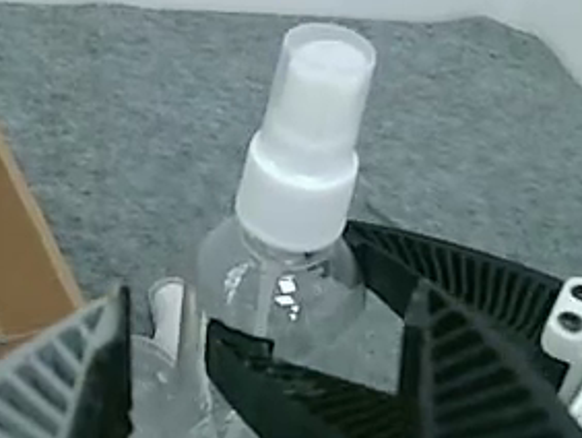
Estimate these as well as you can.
[INFO] range to the held bottle at <294, 265>: 0.207m
[INFO] the spot at <440, 350> z-depth: 0.112m
[INFO] excess range of the spot at <556, 71> relative to the spot at <316, 170>: 0.562m
[INFO] farther one between the spot at <234, 184> and the spot at <42, 354>: The spot at <234, 184>
[INFO] the spot at <471, 341> distance from viewpoint: 0.112m
[INFO] d(the held bottle at <294, 265>, the spot at <440, 350>): 0.097m
